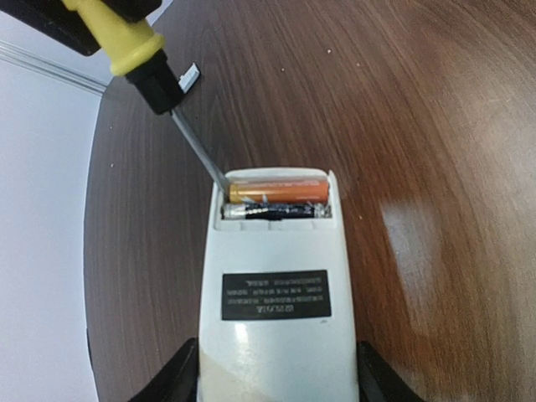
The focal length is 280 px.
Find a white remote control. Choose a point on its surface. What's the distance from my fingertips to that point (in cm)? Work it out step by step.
Where the fingertips would meet: pixel (278, 355), depth ≈ 9.3 cm
White remote control: pixel (276, 310), depth ≈ 8.8 cm
Ahead = object depth - fingertip depth = 8.8 - 9.3 = -0.5 cm
Right of the fingertips ≈ -0.1 cm
Down from the fingertips ≈ -2.0 cm
Distance = sqrt(ahead^2 + right^2 + down^2) = sqrt((-0.5)^2 + (-0.1)^2 + (-2.0)^2) = 2.1 cm
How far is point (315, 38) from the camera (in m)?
0.20
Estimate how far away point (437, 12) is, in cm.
13.6
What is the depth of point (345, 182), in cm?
16.2
